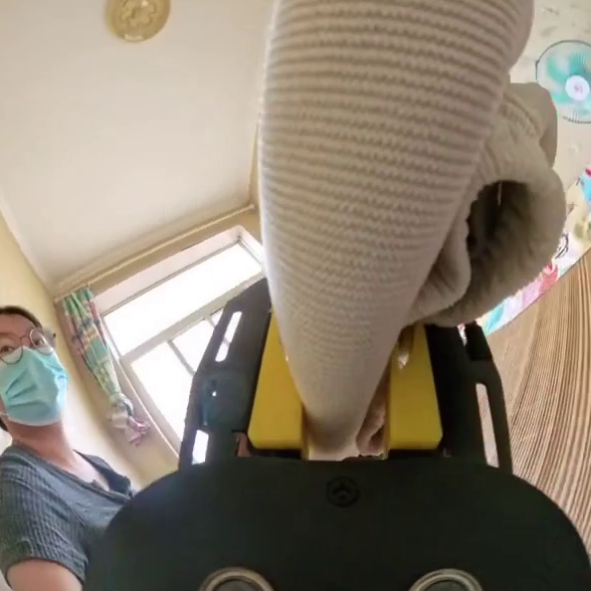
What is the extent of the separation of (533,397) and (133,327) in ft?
9.642

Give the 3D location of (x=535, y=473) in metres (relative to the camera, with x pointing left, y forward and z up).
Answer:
(-0.345, 0.278, -0.283)

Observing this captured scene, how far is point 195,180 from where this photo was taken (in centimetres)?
259.4

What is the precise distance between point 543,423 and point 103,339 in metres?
2.619

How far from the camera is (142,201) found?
236.7 centimetres

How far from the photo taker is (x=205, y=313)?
266.5cm

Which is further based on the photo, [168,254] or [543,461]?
[168,254]

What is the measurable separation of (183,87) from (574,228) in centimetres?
260.2

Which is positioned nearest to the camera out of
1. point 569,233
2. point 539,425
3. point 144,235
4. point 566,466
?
point 566,466

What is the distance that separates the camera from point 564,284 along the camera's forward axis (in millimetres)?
569

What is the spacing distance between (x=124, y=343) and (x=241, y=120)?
233.6 centimetres

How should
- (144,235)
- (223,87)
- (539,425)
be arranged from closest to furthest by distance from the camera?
(539,425) → (223,87) → (144,235)

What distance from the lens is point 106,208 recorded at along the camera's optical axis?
2.148 metres

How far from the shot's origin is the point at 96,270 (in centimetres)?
245.2

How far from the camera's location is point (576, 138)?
0.752 metres

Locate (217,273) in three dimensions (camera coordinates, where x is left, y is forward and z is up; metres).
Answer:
(0.829, 2.969, 0.220)

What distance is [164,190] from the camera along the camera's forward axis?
2440mm

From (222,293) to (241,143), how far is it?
1506 millimetres

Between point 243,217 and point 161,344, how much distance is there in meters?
1.571

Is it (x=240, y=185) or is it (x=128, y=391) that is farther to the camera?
(x=240, y=185)

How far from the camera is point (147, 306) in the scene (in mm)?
2676

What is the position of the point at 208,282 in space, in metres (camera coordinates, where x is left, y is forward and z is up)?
(0.903, 2.893, 0.121)
